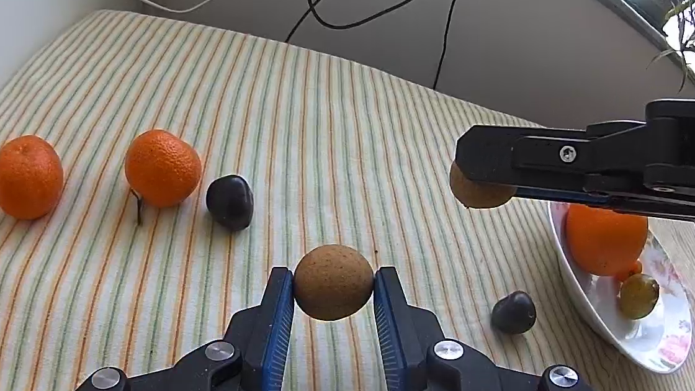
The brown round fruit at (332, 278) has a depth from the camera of 11.1 cm.
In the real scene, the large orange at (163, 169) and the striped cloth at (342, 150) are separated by 11.8 cm, point to point.
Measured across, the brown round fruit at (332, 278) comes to 2.4 cm.
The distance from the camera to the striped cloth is 24.1 cm.
